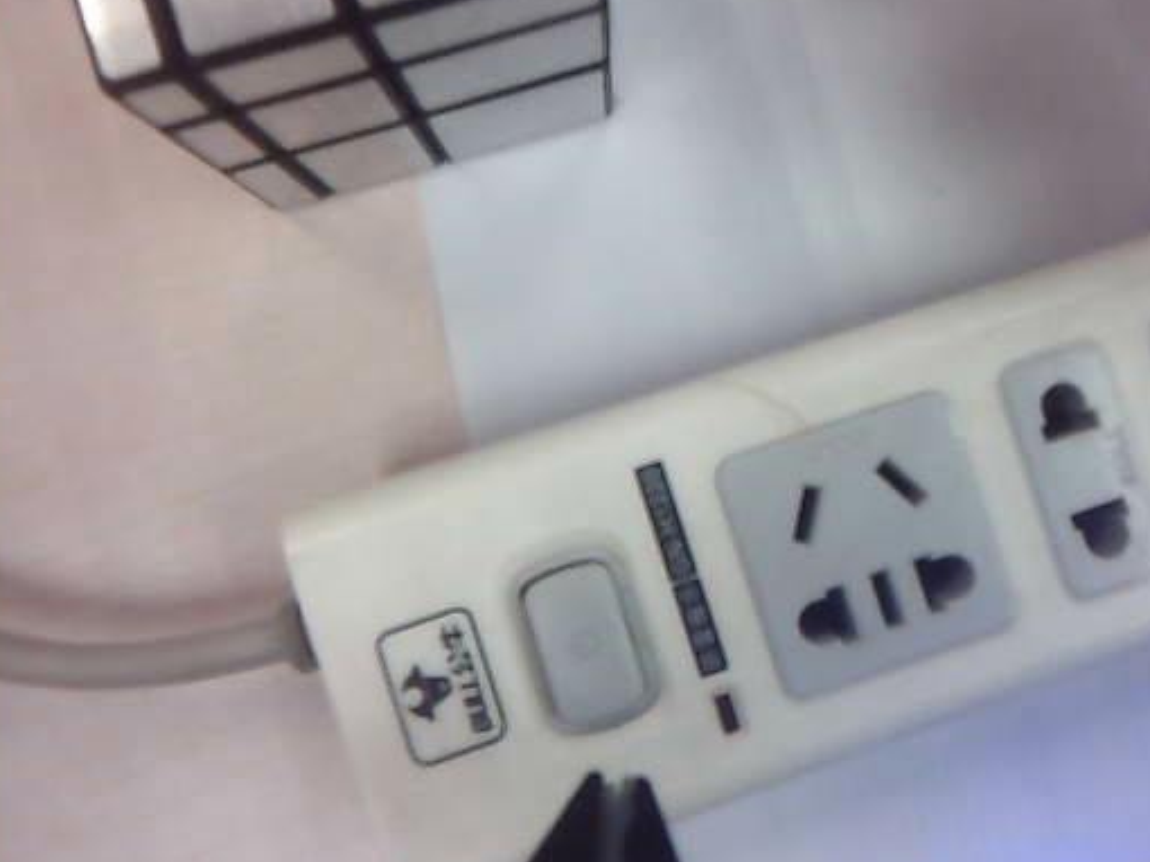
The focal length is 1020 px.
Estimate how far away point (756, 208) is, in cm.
17.5
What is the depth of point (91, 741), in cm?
16.1
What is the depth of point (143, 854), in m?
0.16
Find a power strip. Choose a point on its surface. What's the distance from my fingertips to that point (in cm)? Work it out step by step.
Where the fingertips would meet: pixel (615, 794), depth: about 9.5 cm
Power strip: pixel (704, 585), depth: about 13.7 cm
Forward = object depth - fingertip depth = 13.7 - 9.5 = 4.2 cm
Right of the fingertips: about 0.8 cm
Down from the fingertips: about -1.1 cm
Straight-line distance = sqrt(forward^2 + right^2 + down^2) = sqrt(4.2^2 + 0.8^2 + (-1.1)^2) = 4.4 cm
